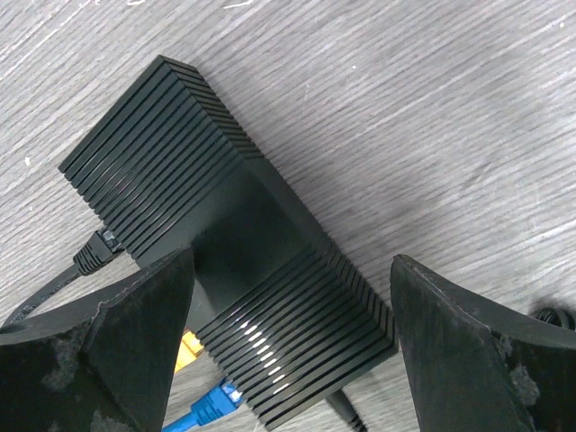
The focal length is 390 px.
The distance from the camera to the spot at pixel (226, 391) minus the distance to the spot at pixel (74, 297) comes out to -29 mm.
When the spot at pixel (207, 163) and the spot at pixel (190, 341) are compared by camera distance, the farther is the spot at pixel (190, 341).
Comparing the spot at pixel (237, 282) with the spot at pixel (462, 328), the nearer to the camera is the spot at pixel (462, 328).
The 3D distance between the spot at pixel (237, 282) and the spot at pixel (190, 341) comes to 48 mm.
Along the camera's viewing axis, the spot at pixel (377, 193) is 158 mm out.
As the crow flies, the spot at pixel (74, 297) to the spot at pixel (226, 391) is 96 mm.
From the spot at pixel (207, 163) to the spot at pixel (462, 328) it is 102 mm.
